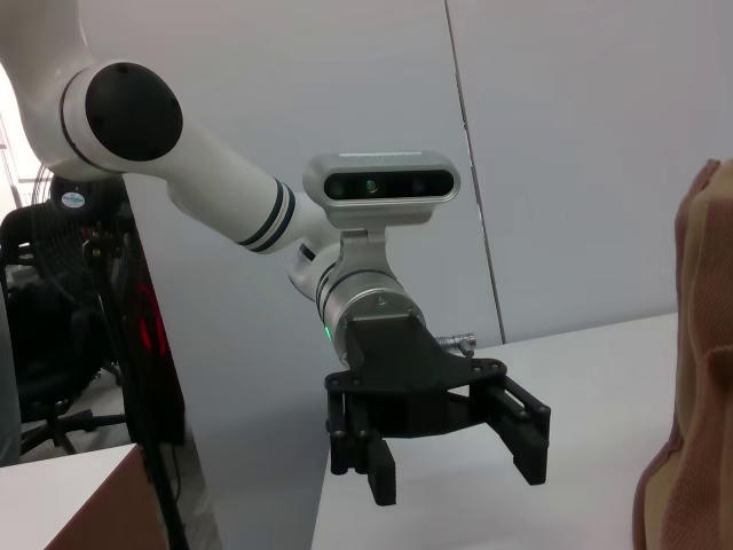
Operator: Using depth, how far is the surface at 643,149 from the surface at 521,73? Roughly is fine. Spell it out.
Robot: Seventeen centimetres
Operator: I'm trying to figure out how much farther back the surface at 246,484 is than the surface at 521,73. Any idea? Roughly is fine. Spell it out.
Robot: Fifteen centimetres
Operator: Is the surface at 617,296 in front of the surface at 147,170, as seen from the camera?
Robot: Nope
